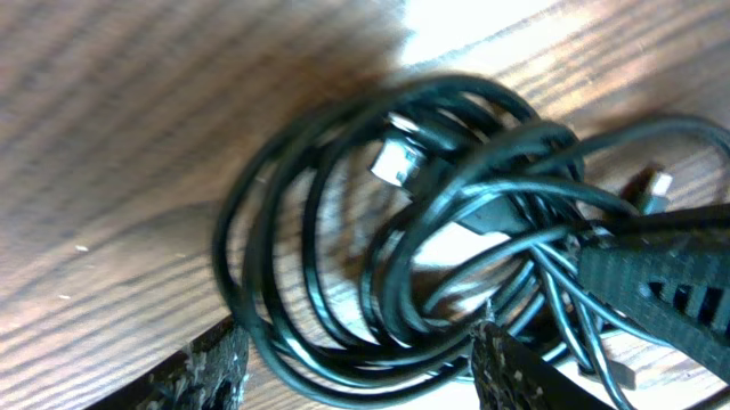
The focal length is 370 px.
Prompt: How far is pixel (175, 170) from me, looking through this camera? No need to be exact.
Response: About 0.10m

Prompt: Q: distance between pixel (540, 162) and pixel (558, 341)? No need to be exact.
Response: About 0.07m

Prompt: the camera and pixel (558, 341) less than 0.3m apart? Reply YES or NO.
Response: YES

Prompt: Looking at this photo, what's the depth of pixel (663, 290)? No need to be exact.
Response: About 0.09m

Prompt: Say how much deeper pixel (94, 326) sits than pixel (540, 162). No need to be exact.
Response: About 0.02m

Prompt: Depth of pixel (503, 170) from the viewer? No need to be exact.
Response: About 0.10m

